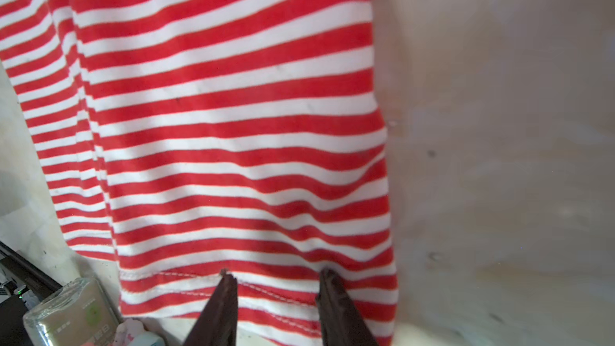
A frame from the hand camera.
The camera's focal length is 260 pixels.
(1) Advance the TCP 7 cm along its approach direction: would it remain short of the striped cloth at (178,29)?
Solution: No.
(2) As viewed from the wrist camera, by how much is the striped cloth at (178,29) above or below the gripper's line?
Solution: 7.8 cm up.
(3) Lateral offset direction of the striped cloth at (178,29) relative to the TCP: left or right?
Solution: Left.
